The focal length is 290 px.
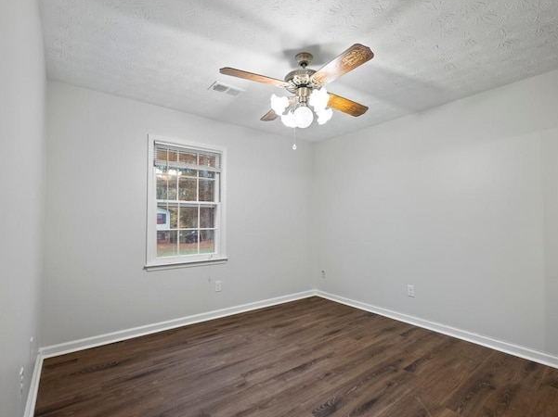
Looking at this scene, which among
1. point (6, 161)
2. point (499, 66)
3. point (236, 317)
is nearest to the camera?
point (6, 161)

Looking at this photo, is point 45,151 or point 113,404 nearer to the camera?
point 113,404

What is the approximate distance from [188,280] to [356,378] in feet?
7.08

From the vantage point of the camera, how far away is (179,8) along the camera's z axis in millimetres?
1836

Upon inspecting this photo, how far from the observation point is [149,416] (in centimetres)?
190

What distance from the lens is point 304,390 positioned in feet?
7.13

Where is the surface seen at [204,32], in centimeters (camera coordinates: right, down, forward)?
(-52, -123, 206)

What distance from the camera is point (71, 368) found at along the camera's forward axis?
98.1 inches

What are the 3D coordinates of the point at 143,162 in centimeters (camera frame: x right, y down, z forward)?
(-151, -51, 328)

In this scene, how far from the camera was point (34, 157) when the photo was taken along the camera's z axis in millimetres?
1926

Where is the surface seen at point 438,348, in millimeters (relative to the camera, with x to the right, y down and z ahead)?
(1563, 1377, 2843)

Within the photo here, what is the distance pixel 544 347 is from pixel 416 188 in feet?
6.24

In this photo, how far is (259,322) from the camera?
355 centimetres

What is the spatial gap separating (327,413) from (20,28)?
8.75 ft

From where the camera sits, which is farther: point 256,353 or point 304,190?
point 304,190

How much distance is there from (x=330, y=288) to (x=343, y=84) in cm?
304

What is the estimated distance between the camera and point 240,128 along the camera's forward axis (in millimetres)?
4069

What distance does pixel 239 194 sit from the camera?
4.02 meters

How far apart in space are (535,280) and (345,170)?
2524mm

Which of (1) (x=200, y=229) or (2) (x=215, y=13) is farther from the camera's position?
(1) (x=200, y=229)

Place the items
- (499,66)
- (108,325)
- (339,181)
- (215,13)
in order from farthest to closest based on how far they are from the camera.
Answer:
(339,181) > (108,325) > (499,66) > (215,13)

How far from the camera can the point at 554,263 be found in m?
2.53

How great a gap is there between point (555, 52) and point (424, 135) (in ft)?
4.38
